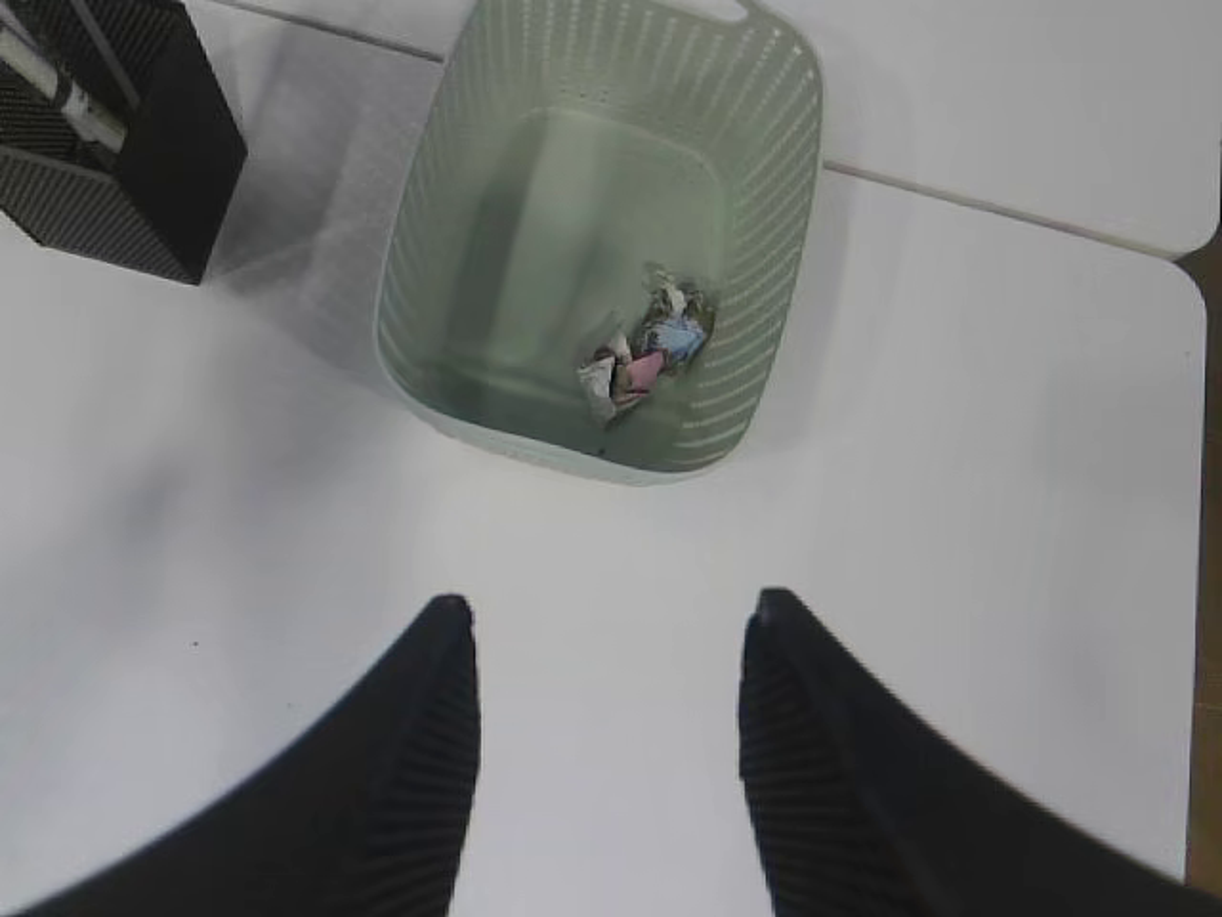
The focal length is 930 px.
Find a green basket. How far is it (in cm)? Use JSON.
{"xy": [608, 138], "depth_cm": 47.1}
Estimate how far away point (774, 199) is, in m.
0.423
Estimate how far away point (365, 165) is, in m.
0.451
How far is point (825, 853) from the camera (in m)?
0.085
